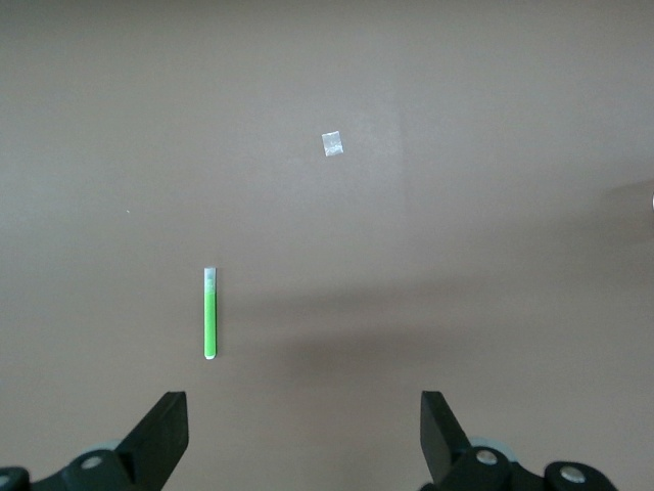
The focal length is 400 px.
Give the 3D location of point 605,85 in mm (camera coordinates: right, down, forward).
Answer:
(360, -215, 513)

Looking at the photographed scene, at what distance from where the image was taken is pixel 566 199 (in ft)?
1.739

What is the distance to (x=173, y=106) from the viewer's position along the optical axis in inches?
21.35

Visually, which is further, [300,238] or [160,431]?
[300,238]

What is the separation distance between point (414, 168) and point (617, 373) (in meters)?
0.406

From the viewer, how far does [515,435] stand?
22.32 inches

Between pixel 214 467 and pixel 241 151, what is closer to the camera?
pixel 241 151

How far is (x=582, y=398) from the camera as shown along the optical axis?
0.557m

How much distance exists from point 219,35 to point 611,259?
61.3 cm

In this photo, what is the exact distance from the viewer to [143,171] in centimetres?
55.4

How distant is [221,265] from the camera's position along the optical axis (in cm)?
56.2

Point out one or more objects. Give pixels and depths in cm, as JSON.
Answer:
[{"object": "green pen", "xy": [209, 312], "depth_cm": 56.4}, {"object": "small white scrap", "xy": [332, 143], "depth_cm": 53.7}]

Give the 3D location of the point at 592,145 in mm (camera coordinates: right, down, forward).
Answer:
(348, -138, 521)

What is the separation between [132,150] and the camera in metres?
0.551

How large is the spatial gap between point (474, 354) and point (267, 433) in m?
0.324

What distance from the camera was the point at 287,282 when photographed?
56.0cm

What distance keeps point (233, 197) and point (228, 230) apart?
0.152 ft

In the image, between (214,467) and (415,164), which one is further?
(214,467)
